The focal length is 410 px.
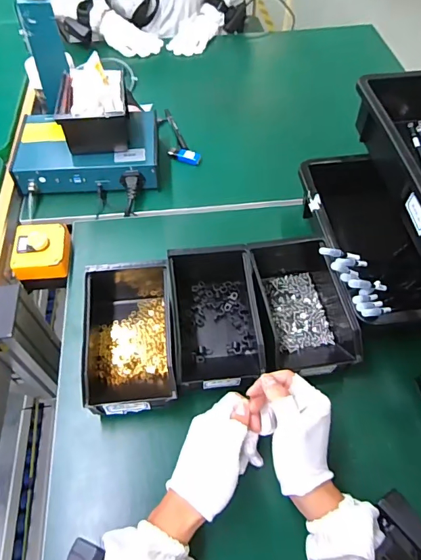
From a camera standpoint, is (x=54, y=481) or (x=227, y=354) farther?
(x=227, y=354)

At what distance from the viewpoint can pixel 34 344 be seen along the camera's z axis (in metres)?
0.57

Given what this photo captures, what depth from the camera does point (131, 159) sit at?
2.164 feet

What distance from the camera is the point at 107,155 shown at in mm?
665

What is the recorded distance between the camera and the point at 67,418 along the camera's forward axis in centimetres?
47.9

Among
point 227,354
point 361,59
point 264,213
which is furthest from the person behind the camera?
point 361,59

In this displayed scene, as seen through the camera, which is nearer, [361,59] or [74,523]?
[74,523]

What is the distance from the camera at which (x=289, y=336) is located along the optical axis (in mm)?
543

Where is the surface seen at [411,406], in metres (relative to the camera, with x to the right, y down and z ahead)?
(0.249, 0.158, 0.516)

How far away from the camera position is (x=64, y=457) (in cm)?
46.1

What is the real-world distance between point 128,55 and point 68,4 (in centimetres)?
18.5

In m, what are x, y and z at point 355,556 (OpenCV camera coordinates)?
(0.125, 0.240, 0.360)

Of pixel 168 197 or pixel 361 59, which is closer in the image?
pixel 168 197

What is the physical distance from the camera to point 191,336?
1.756ft

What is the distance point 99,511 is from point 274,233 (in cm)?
44.8

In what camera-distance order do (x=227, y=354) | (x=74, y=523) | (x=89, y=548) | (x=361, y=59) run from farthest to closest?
(x=361, y=59) > (x=227, y=354) > (x=74, y=523) > (x=89, y=548)

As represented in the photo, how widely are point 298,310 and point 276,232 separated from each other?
0.484 ft

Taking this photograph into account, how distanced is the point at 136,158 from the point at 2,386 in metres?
0.39

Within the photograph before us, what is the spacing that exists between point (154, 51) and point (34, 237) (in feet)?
2.06

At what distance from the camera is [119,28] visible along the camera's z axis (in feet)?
3.13

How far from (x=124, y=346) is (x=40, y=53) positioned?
1.771 ft

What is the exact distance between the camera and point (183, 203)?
0.70 meters

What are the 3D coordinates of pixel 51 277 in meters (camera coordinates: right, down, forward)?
(-0.226, -0.004, 0.577)
